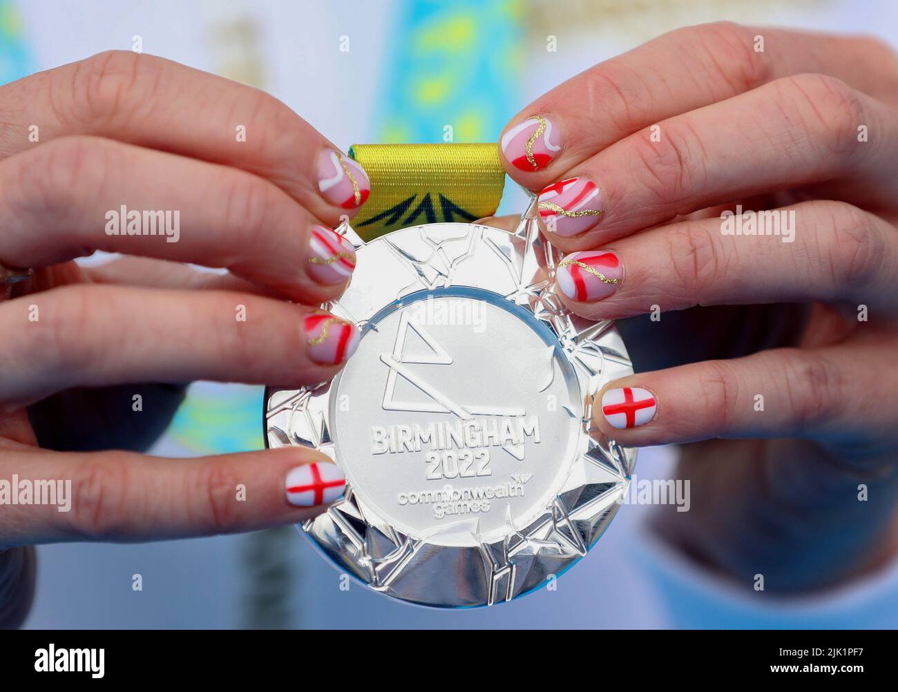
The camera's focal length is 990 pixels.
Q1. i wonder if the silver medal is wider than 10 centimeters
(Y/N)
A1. N

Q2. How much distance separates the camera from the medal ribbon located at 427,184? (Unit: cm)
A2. 17.7 centimeters

